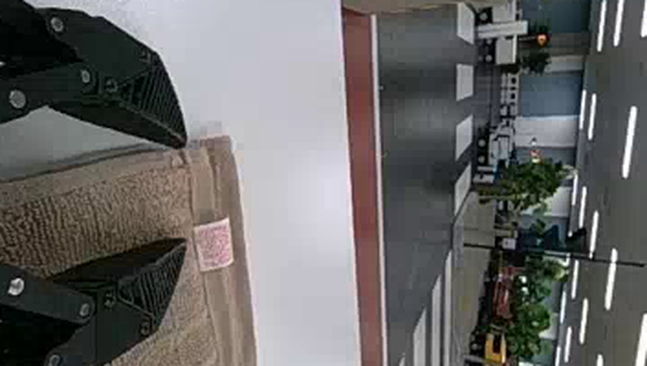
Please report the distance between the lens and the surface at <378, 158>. 3.06 metres.
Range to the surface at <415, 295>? 4.31 metres.
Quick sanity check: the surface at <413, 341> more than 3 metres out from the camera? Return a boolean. True
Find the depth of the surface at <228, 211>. 0.24 metres.
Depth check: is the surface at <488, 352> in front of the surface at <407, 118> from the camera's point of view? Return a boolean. False
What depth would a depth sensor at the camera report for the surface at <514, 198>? 8.21 metres.
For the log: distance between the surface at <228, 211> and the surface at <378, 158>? 2.86 metres.
